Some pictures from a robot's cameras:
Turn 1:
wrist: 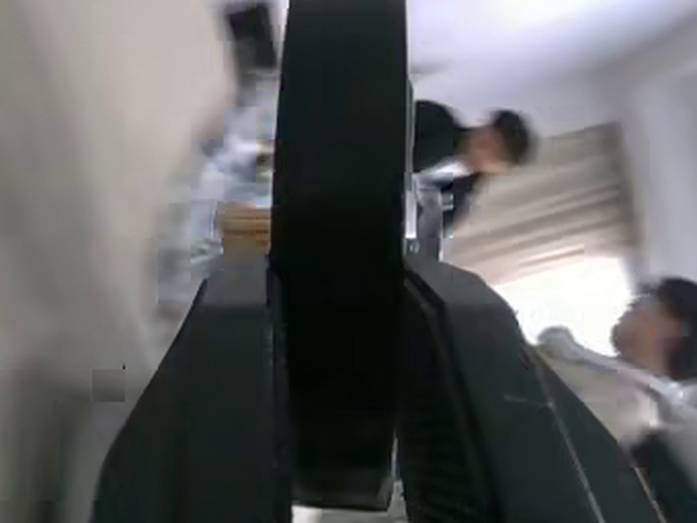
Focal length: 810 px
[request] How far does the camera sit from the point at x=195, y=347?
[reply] Approximately 73 mm.
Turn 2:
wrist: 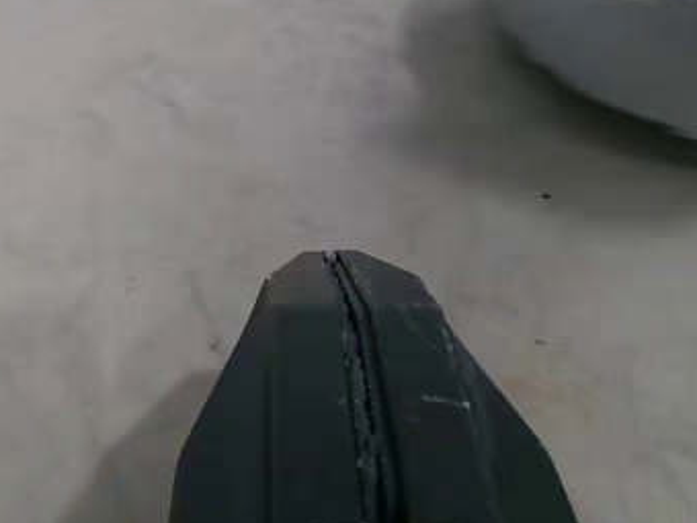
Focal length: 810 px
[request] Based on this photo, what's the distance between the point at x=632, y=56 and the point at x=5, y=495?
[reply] Approximately 116 mm.
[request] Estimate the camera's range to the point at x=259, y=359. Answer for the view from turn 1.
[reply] Approximately 72 mm.
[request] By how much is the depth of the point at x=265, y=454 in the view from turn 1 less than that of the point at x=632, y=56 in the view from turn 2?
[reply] 72 mm.
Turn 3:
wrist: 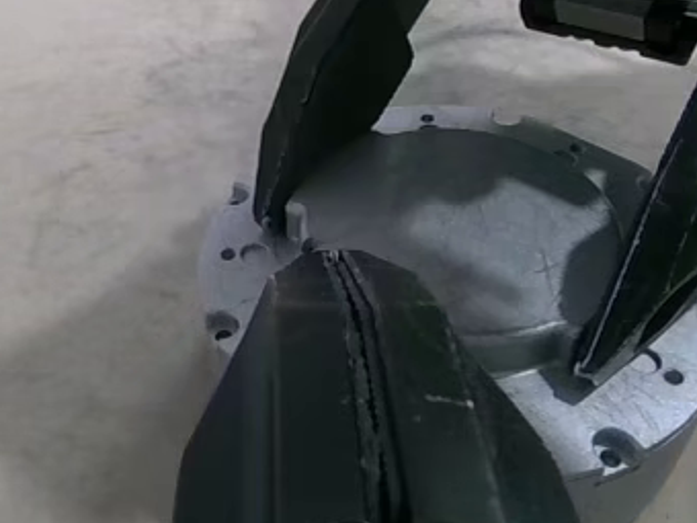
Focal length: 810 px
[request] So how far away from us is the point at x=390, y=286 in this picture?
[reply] Approximately 83 mm.
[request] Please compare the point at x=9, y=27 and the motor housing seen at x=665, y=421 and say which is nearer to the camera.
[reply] The motor housing seen at x=665, y=421.
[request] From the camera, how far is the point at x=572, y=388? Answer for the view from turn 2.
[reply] Approximately 110 mm.
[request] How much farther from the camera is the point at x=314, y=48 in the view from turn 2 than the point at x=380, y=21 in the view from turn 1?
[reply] 66 mm.
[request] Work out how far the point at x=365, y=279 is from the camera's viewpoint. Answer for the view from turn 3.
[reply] Approximately 84 mm.
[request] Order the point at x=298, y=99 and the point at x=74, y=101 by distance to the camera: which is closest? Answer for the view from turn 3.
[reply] The point at x=298, y=99.
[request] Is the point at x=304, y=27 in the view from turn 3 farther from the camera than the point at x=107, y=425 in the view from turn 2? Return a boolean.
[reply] True
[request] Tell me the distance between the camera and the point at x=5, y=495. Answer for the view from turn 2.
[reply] Approximately 92 mm.
